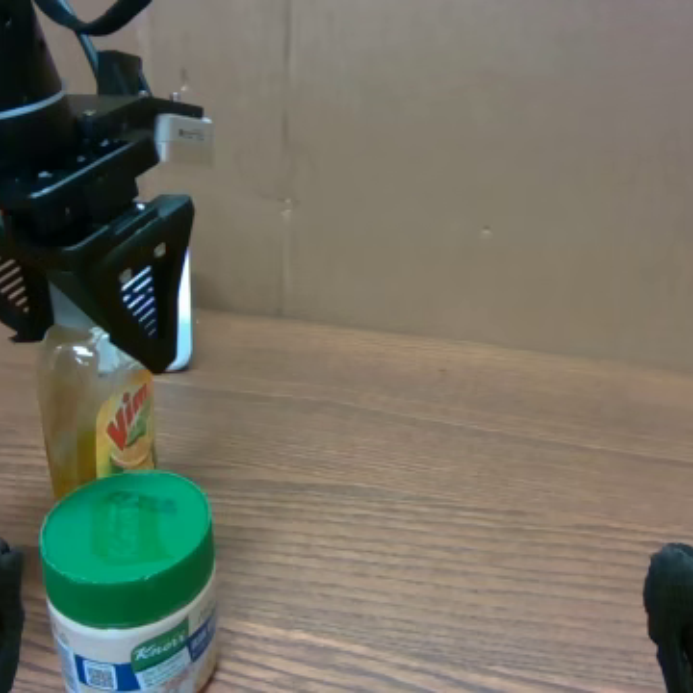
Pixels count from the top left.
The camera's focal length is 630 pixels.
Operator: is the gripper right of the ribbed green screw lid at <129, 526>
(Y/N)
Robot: Y
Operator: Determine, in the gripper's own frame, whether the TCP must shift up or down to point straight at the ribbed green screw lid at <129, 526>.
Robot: down
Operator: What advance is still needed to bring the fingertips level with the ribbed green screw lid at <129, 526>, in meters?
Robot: 0.122 meters
